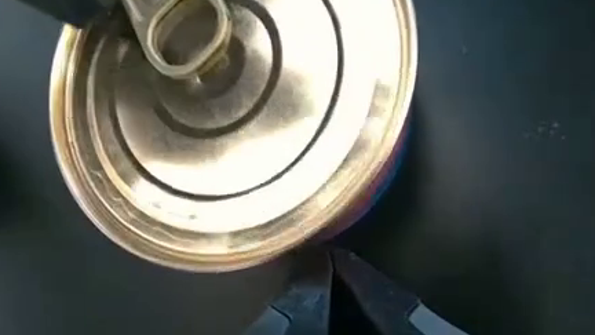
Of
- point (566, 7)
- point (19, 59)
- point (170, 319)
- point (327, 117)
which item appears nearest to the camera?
point (327, 117)

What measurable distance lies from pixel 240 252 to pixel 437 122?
0.066m

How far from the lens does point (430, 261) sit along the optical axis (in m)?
0.118

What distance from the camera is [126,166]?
0.108 metres

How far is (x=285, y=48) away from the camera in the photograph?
0.103 m

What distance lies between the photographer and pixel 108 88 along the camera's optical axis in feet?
0.369

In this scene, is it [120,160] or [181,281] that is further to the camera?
[181,281]

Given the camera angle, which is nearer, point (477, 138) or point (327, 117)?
point (327, 117)

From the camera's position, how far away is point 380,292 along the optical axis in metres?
0.078

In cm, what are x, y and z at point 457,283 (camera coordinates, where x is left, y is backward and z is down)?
(-4.2, -11.5, 3.0)

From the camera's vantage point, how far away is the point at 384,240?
0.123 meters

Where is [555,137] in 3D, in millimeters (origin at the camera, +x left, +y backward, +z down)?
(-65, -114, -8)

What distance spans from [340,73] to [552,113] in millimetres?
59

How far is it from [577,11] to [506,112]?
3.1cm

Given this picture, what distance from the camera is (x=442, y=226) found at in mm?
119

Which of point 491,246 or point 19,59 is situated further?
point 19,59

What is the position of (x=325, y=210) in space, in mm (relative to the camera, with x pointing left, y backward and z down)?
(-6, -92, 9)

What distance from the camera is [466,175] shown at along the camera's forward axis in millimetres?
119

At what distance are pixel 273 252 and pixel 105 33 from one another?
7.0cm

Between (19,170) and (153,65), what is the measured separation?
0.102m

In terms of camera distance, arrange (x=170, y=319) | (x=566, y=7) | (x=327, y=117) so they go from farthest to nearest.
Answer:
(x=170, y=319), (x=566, y=7), (x=327, y=117)

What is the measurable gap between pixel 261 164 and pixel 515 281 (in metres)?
0.070

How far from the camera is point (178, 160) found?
0.106 meters
